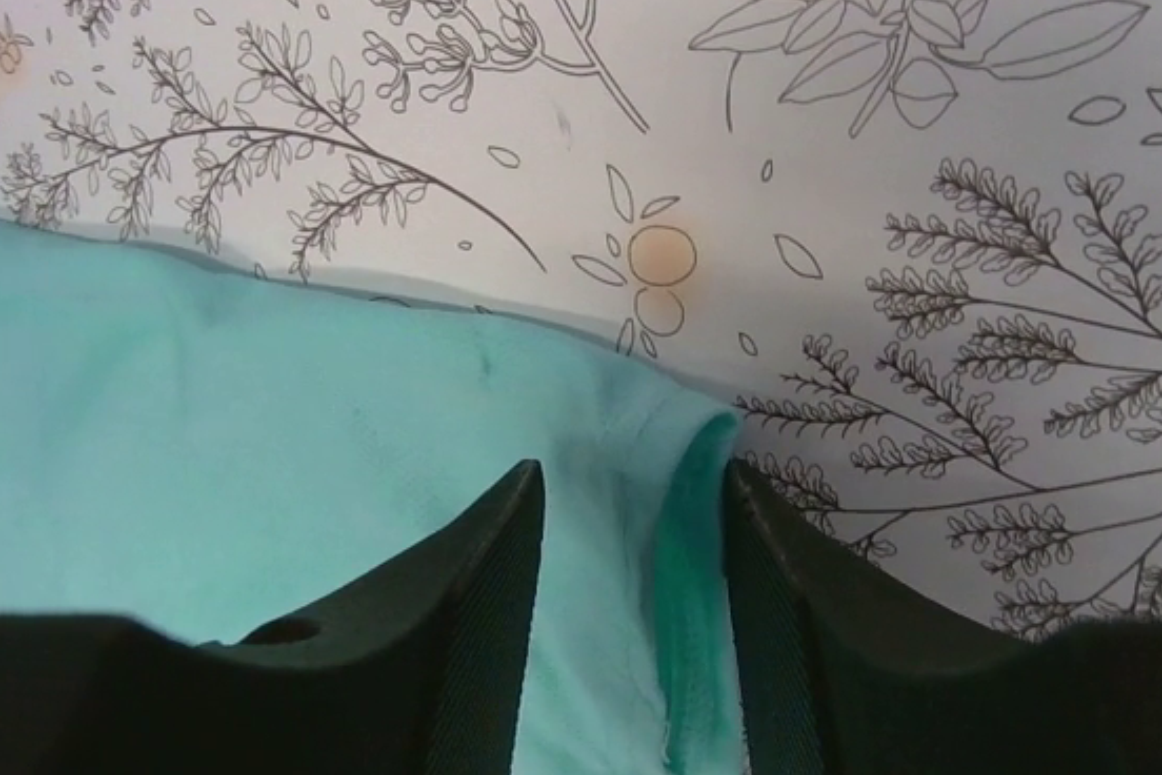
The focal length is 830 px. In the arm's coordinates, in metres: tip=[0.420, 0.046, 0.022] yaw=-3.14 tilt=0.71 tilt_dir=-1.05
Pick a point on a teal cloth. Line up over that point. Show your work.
Teal cloth: at (201, 447)
Going straight down, the gripper lands at: (650, 459)
Error right in the picture ≈ -0.122 m
Error up in the picture ≈ -0.016 m
Picture right, in the arm's axes = (cos(yaw), sin(yaw)) = (cos(-3.14), sin(-3.14)) = (-1.000, -0.002)
Picture up, in the arm's axes = (-sin(yaw), cos(yaw)) = (0.002, -1.000)
Move = error right × picture right + error up × picture up = -0.122 × (-1.000, -0.002) + (-0.016) × (0.002, -1.000) = (0.122, 0.016) m
Target = tip + move = (0.420, 0.046) + (0.122, 0.016) = (0.542, 0.062) m
Length of the move = √(0.122² + 0.016²) = 0.123 m
Already lined up (within 0.02 m)? 0.123 ≥ 0.02, so no
